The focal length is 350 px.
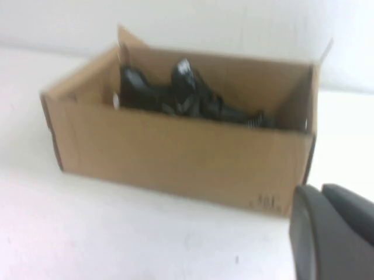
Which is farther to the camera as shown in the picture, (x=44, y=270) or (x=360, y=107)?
(x=360, y=107)

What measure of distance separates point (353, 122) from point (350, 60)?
0.534 ft

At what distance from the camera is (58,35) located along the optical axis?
910 millimetres

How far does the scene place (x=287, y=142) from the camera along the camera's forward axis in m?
0.360

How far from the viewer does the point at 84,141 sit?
454mm

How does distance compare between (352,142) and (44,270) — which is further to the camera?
(352,142)

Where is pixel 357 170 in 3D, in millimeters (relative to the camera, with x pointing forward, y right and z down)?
(488, 241, 36)

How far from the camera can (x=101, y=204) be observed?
0.444 metres

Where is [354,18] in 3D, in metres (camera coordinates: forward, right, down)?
(0.647, 0.315, -0.230)

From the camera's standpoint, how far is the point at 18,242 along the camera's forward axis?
1.298 ft

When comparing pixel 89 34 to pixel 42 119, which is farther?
pixel 89 34

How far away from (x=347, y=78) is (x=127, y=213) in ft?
1.758

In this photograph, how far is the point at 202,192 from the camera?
1.442 feet

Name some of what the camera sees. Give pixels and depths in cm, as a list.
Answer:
- box [175, 156]: 42.1 cm

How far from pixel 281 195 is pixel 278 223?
34 millimetres

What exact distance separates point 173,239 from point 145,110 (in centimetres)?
23.7

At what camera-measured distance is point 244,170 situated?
1.310 feet

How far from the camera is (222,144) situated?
1.276 ft
